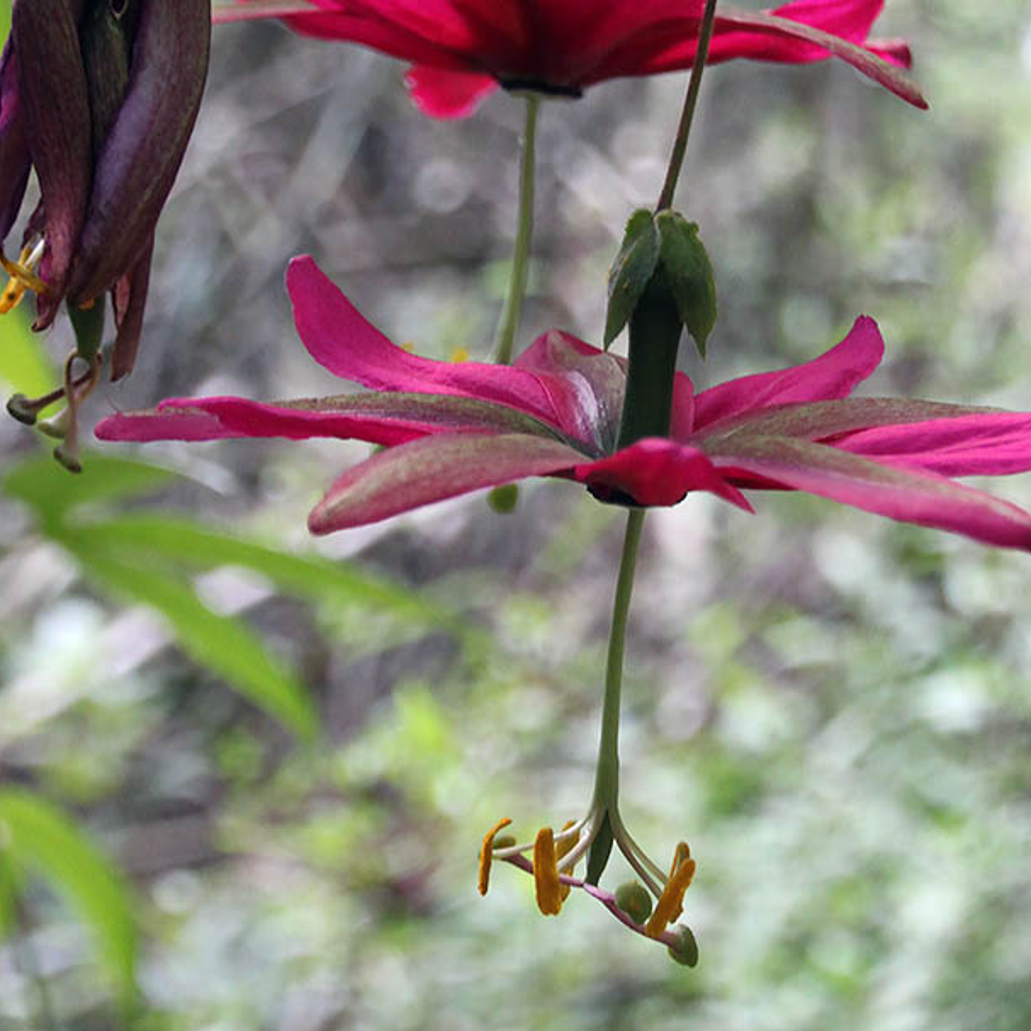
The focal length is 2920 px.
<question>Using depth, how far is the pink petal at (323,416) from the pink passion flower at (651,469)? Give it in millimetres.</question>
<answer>Roughly 36 millimetres in a straight line.</answer>
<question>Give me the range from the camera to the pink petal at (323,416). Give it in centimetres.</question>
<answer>Roughly 30.0 centimetres from the viewpoint.</answer>
